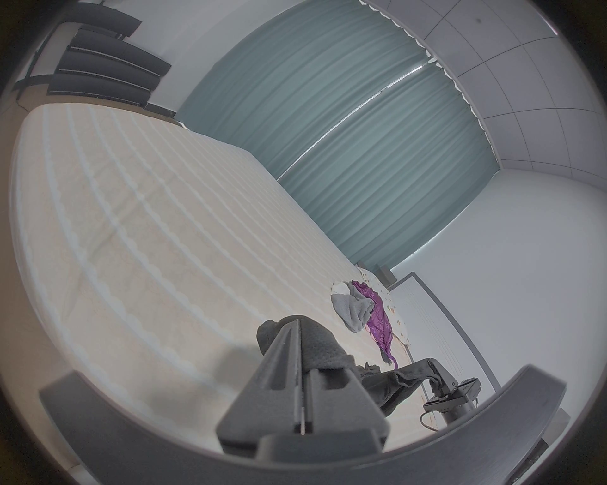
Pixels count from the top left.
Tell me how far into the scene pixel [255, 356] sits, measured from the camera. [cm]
~23 centimetres

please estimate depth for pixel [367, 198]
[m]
~1.63 metres

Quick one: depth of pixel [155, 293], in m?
~0.17 metres

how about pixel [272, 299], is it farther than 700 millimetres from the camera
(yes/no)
No

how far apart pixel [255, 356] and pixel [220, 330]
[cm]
~7 centimetres

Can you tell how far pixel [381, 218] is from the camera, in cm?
~170 centimetres

